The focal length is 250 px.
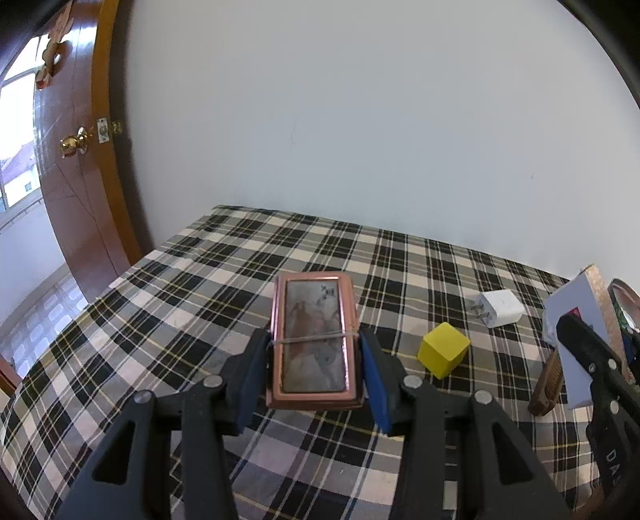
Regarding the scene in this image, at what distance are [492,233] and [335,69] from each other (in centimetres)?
33.1

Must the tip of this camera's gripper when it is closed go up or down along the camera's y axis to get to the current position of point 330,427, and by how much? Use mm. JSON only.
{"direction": "down", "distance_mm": 62}

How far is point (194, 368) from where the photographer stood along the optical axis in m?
0.163

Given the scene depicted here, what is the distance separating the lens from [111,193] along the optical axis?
365 millimetres

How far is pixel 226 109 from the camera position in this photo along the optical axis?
0.331 metres

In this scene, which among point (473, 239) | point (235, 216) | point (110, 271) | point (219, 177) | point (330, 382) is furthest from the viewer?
point (110, 271)

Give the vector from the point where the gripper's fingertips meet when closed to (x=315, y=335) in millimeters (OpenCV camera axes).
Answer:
(1, -6, -18)

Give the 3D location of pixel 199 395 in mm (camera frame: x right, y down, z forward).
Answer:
(-38, 40, 68)

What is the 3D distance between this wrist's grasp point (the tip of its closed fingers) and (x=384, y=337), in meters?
0.089

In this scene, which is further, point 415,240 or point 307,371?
point 415,240

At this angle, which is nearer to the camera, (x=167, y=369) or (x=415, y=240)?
(x=167, y=369)

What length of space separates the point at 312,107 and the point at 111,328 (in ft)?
1.240

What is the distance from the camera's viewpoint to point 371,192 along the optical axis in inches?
13.31

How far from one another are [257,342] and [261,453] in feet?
0.260

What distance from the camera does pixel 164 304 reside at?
8.58 inches

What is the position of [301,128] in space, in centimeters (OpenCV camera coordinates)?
(-1.7, -21.7, 31.8)

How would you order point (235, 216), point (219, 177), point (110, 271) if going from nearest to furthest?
point (235, 216) → point (219, 177) → point (110, 271)

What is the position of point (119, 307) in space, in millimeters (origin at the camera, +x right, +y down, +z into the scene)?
(-216, 37, 209)

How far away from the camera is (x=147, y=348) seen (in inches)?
6.80

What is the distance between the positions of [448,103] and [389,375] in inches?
13.16

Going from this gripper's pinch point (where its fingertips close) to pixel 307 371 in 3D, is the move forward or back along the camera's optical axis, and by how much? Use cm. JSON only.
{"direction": "back", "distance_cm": 2.9}

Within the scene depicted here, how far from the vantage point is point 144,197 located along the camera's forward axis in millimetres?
514

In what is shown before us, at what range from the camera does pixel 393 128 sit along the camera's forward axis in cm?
27.6

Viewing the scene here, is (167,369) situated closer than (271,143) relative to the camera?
Yes

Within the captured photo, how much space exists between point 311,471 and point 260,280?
0.619ft

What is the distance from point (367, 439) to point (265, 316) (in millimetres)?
133

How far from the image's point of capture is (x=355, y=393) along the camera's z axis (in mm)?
96
